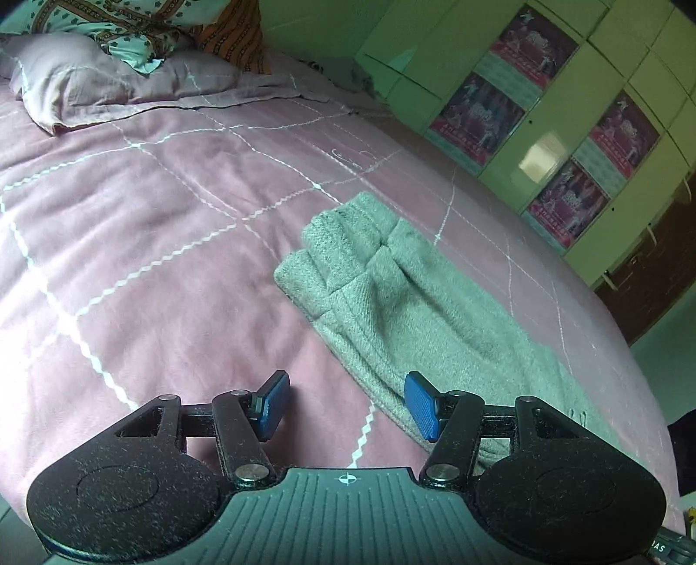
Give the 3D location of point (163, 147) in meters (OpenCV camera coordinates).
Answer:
(-0.177, -0.151, 0.257)

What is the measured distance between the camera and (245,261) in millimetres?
210

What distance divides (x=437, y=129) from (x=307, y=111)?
54.78 inches

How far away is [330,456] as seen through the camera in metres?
0.148

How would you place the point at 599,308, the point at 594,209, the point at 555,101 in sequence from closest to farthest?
the point at 599,308, the point at 555,101, the point at 594,209

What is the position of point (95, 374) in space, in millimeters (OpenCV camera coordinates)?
(-107, 32, 107)

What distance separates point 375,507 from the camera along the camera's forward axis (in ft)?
0.169

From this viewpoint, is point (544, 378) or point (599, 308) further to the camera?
point (599, 308)

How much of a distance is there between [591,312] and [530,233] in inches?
14.79

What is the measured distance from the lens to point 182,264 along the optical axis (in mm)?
178

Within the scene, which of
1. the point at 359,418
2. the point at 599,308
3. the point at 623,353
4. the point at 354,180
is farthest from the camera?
the point at 599,308

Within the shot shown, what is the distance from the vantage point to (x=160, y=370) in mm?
128

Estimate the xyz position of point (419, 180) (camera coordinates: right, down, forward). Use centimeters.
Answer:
(14.5, -23.7, 59.7)

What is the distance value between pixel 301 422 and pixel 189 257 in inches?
4.69

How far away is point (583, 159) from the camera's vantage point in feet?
4.642

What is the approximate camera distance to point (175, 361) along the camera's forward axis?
5.34 inches

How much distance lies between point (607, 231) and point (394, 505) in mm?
2325

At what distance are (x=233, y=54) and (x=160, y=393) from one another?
0.631 meters

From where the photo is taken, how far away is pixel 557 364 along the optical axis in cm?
35.2

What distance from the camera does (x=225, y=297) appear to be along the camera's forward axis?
180mm

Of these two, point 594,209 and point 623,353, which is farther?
point 594,209

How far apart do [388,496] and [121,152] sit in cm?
31.3

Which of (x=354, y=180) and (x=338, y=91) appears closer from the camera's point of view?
(x=354, y=180)
